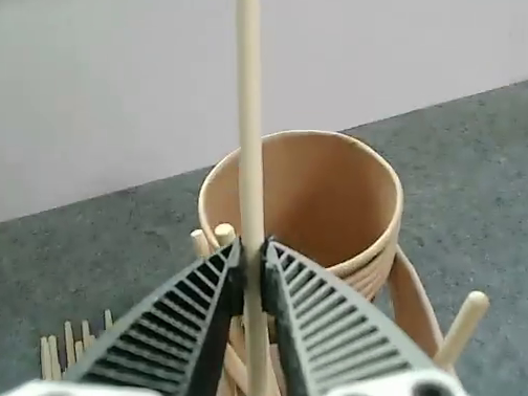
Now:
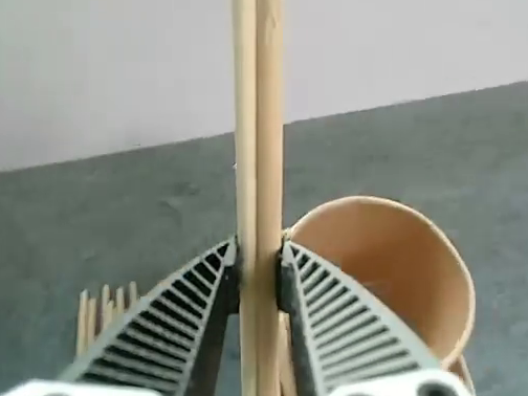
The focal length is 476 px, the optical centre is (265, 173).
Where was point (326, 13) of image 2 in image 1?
[287, 41]
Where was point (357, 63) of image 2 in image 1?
[325, 88]
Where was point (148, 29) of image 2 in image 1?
[120, 70]
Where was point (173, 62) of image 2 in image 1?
[147, 101]
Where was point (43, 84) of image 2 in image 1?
[21, 134]
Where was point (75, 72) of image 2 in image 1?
[52, 119]
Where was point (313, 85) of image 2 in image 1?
[286, 113]
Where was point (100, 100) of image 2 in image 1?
[78, 145]
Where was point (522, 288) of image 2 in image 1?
[522, 268]
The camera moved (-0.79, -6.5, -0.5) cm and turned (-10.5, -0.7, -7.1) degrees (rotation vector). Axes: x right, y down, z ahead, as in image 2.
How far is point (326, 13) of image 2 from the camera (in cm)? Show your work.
In image 1: (287, 41)
Lens distortion: small
Corrected for the turn = (287, 41) rotated by (10.5, 0.7, 7.1) degrees = (318, -55)
Disparity in y = -55 − 13 = -68 px
Pixels from centre = -55 − 173 = -228 px
Depth = (focal length × move down − pixels from centre × move ahead) ÷ disparity = (476 × (-6.5) − (-228) × (-0.5)) ÷ (-68) = (-3094 − 114) ÷ (-68) = -3208 ÷ (-68) = 47.2 cm
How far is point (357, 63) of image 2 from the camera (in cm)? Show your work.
In image 1: (325, 88)
Lens distortion: small
Corrected for the turn = (325, 88) rotated by (10.5, 0.7, 7.1) degrees = (350, 3)
Disparity in y = 3 − 63 = -60 px
Pixels from centre = 3 − 173 = -170 px
Depth = (focal length × move down − pixels from centre × move ahead) ÷ disparity = (476 × (-6.5) − (-170) × (-0.5)) ÷ (-60) = (-3094 − 85) ÷ (-60) = -3179 ÷ (-60) = 53.0 cm
